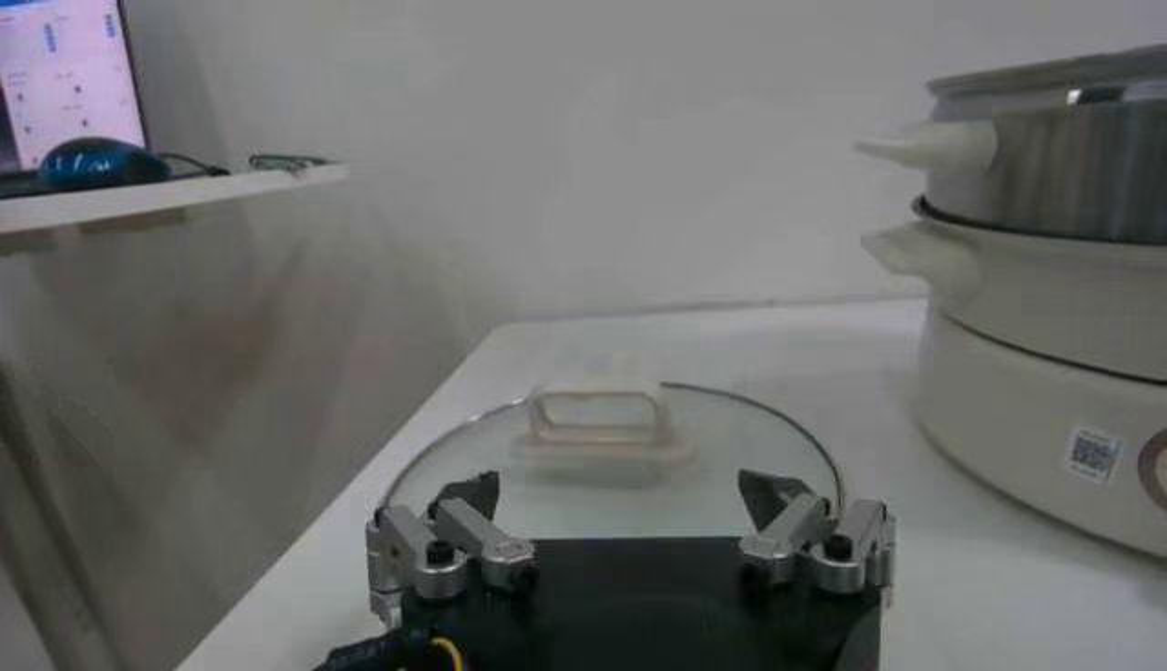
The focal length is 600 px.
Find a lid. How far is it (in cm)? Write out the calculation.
Pixel: (609, 474)
Opposite edges: (410, 466), (827, 456)
Size in the image = √((827 − 410)² + (466 − 456)²) = 417 px
Actual size ≈ 28.7 cm
Distance = focal length × actual size / size in the image = 600 × 28.7 / 417 = 41.3 cm
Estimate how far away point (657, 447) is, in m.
0.36
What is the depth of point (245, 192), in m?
0.47
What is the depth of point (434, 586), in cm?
15.3
